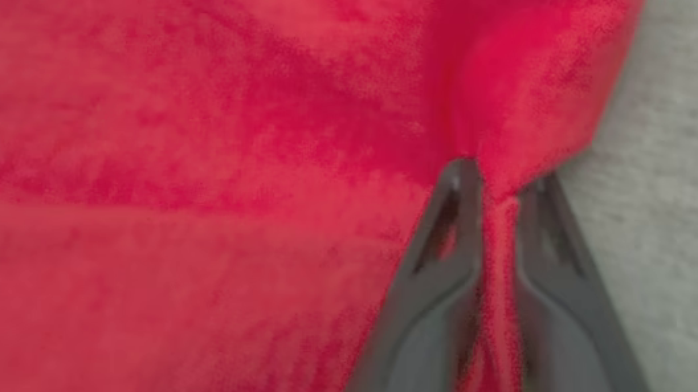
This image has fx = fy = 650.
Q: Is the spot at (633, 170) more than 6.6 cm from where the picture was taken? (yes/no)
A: yes
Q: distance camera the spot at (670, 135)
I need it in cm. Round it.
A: 9
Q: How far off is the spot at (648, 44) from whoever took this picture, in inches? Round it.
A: 4
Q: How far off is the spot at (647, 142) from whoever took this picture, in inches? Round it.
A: 4
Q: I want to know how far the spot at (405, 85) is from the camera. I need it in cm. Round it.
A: 10
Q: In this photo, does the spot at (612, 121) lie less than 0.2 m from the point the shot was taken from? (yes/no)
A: yes
